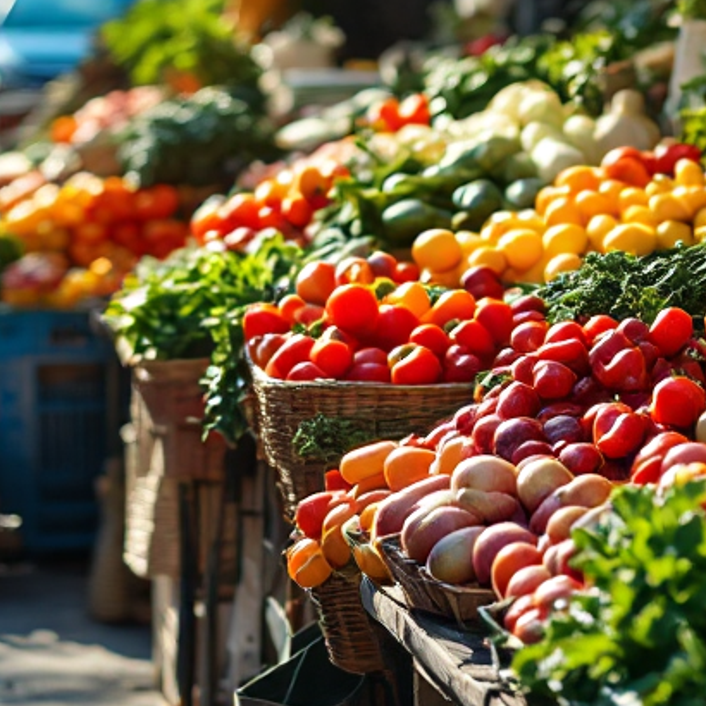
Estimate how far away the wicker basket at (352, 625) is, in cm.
439.1
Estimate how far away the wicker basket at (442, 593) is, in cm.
370.7
